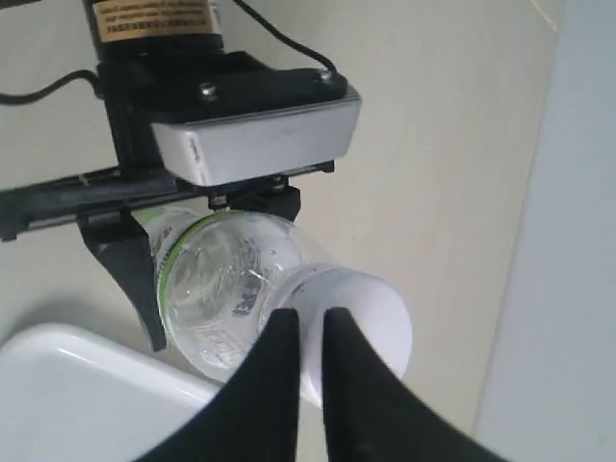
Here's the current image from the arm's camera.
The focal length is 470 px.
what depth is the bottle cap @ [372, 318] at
12 centimetres
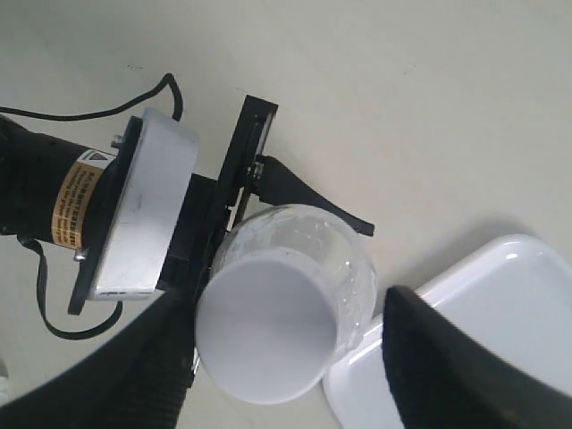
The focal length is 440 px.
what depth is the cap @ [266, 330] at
10 centimetres
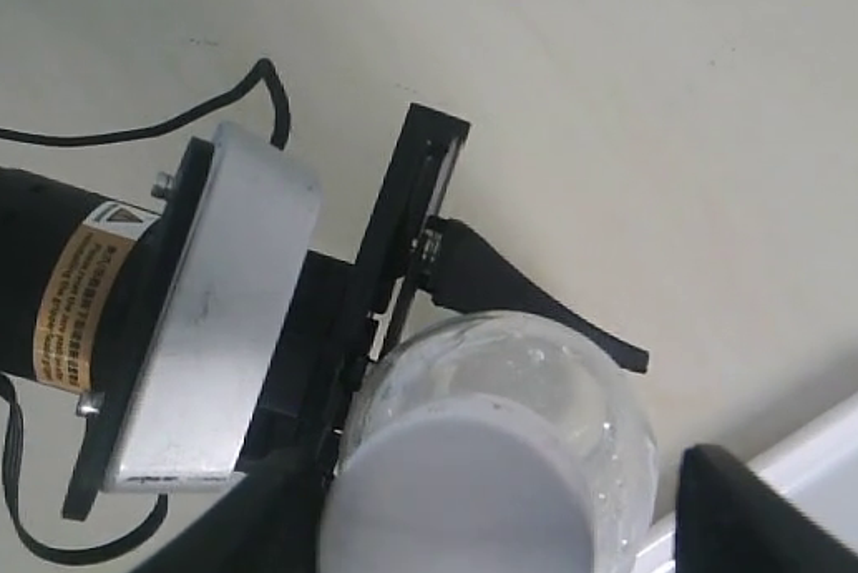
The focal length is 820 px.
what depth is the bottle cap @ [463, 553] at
10 centimetres
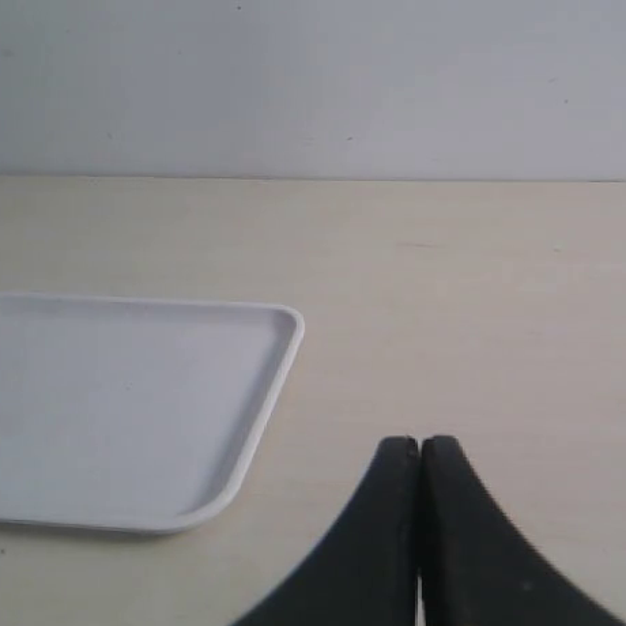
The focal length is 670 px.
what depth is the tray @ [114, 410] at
39 centimetres
